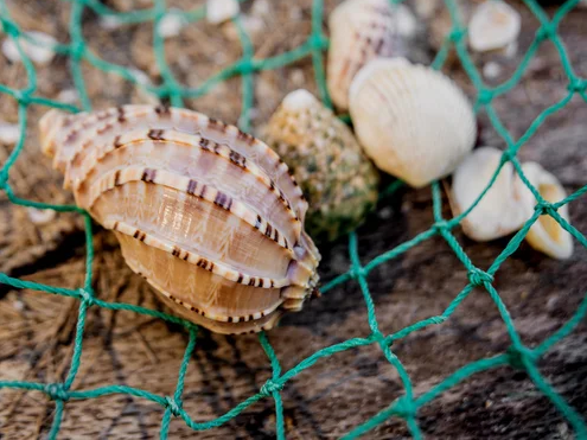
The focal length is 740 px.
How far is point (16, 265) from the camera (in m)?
0.18
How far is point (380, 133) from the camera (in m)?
0.17
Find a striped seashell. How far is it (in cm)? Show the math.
Pixel: (192, 210)
Edges: (52, 110), (304, 298)
Span in pixels = sqrt((304 - 52)^2 + (298 - 110)^2) = 314 px
Actual span ≈ 6.3 cm
Distance from the camera = focal length * actual span / span in pixels = 740 * 6.3 / 314 = 14.8 cm
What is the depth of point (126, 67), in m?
0.21
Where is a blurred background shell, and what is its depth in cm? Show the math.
Pixel: (323, 164)
Edges: (288, 94), (355, 227)
Span in pixels = sqrt((355 - 288)^2 + (227 - 94)^2) = 149 px
Actual span ≈ 3.4 cm
Distance from the camera = focal length * actual span / span in pixels = 740 * 3.4 / 149 = 16.9 cm
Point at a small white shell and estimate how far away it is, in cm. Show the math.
Pixel: (410, 120)
Edges: (359, 71), (458, 164)
Span in pixels = sqrt((458 - 359)^2 + (164 - 71)^2) = 136 px
Actual span ≈ 3.2 cm
Distance from the camera = focal length * actual span / span in pixels = 740 * 3.2 / 136 = 17.4 cm
